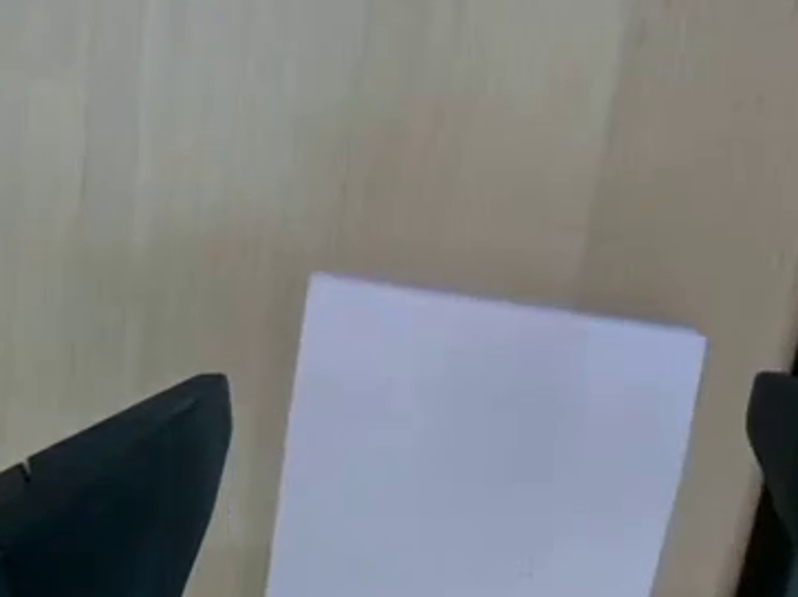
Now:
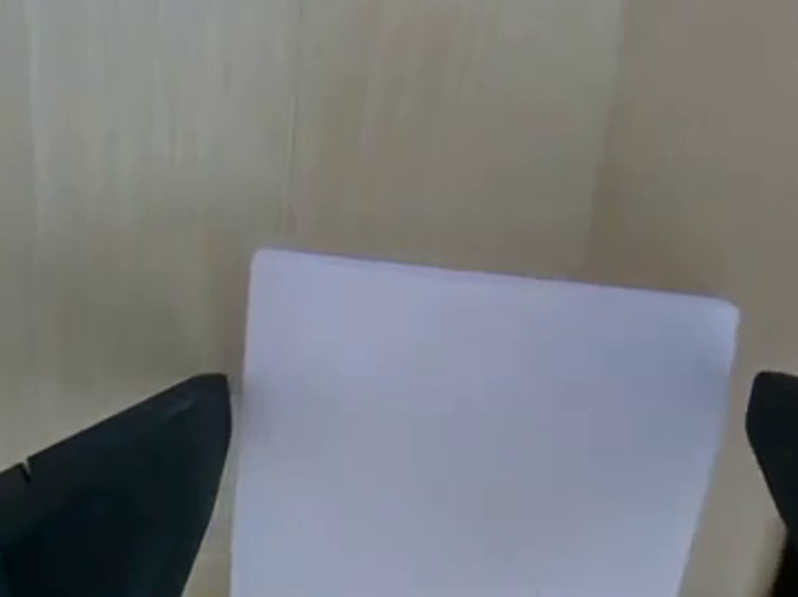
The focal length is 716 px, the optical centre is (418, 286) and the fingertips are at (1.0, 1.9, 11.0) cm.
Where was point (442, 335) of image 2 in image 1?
[461, 350]
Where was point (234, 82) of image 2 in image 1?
[299, 139]
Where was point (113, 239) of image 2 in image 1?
[192, 259]
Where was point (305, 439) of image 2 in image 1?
[344, 435]
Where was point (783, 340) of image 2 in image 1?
[743, 368]
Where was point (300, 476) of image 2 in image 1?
[338, 468]
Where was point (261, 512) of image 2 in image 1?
[300, 502]
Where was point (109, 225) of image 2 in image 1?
[190, 248]
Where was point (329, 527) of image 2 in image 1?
[359, 514]
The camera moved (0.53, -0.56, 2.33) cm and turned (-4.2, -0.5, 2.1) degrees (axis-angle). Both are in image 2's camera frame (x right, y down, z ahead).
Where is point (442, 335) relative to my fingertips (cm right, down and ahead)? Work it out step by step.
In image 1: (461, 350)
Lens distortion: small
Without the rotation = (461, 350) rotated by (4.2, 0.5, -2.1) degrees = (468, 296)
Parallax in y = 296 - 335 = -39 px
Pixels from centre = 296 - 286 = 10 px
Depth = (focal length × move down - pixels from centre × move ahead) / parallax = (716 × (-0.56) - 10 × 2.33) / (-39) = (-400.96 - 23.3) / (-39) = -424.26 / (-39) = 10.9 cm
Right of the camera = (x - centre x) × depth / focal length = (442 - 418) × 10.9 / 716 = 0.4 cm
Down from the camera = (y - centre y) × depth / focal length = (335 - 286) × 10.9 / 716 = 0.7 cm
Offset = (right, down, depth) - fingertips = (0.4, 0.7, 10.9) - (1.0, 1.9, 11.0) = (-0.6, -1.2, -0.1) cm
Between the fingers? maybe
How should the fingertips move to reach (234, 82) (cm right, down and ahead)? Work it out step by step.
In image 1: (299, 139)
Lens distortion: small
Without the rotation = (299, 139) rotated by (4.2, 0.5, -2.1) degrees = (297, 88)
Parallax in x = 297 - 234 = 63 px
Pixels from centre = 297 - 418 = -121 px
Depth = (focal length × move right - pixels from centre × move ahead) / parallax = (716 × 0.53 - (-121) × 2.33) / 63 = (379.48 - (-281.93)) / 63 = 661.41 / 63 = 10.5 cm
Right of the camera = (x - centre x) × depth / focal length = (234 - 418) × 10.5 / 716 = -2.7 cm
Down from the camera = (y - centre y) × depth / focal length = (82 - 286) × 10.5 / 716 = -3.0 cm
Offset = (right, down, depth) - fingertips = (-2.7, -3.0, 10.5) - (1.0, 1.9, 11.0) = (-3.7, -4.9, -0.5) cm
Between the fingers? no
